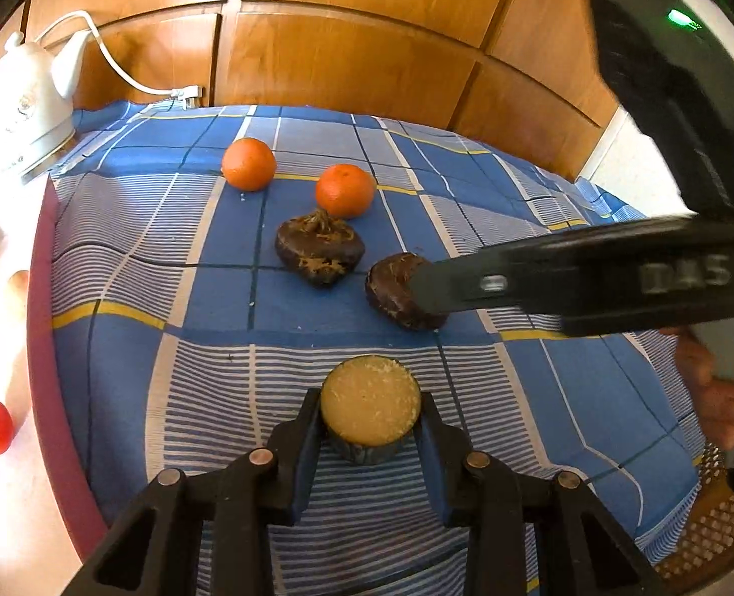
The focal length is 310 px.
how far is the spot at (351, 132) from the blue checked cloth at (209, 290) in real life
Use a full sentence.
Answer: The 3D distance between the blue checked cloth at (209, 290) and the spot at (351, 132) comes to 27.4cm.
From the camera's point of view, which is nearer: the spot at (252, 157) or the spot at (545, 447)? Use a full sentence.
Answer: Looking at the spot at (252, 157) and the spot at (545, 447), what sits nearer the lens is the spot at (545, 447).
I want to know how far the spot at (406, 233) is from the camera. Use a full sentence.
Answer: Measured from the camera, the spot at (406, 233) is 22.0cm away.
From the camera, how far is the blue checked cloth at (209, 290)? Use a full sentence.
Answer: Measured from the camera, the blue checked cloth at (209, 290) is 14.2cm away.
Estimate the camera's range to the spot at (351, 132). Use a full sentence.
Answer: The distance from the camera to the spot at (351, 132) is 32.9cm.
